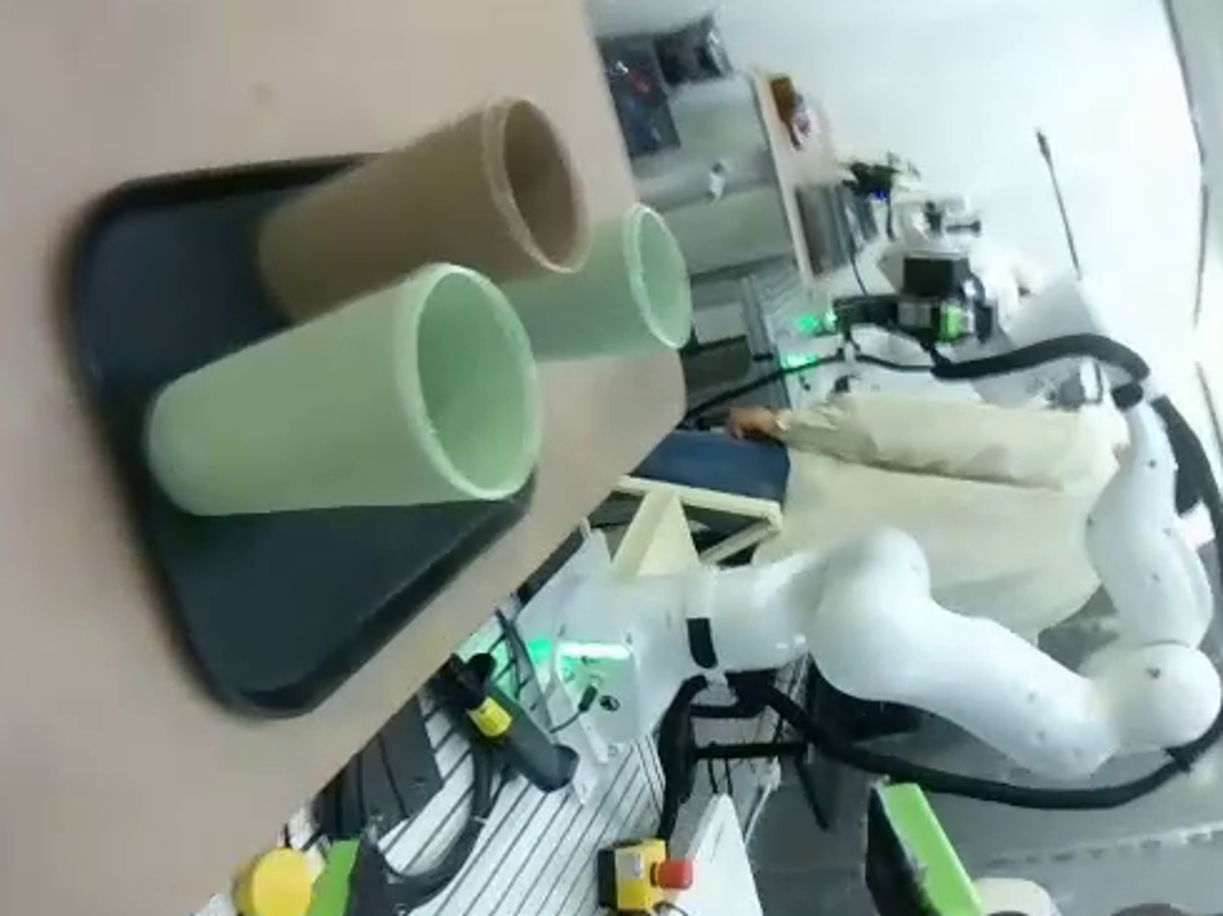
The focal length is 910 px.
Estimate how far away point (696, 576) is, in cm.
92.6
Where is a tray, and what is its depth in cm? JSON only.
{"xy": [281, 599], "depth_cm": 41.4}
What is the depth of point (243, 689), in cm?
38.1
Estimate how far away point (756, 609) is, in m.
0.894
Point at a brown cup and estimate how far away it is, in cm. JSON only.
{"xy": [481, 196], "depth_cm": 37.7}
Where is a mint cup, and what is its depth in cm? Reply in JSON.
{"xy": [396, 399], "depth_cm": 29.0}
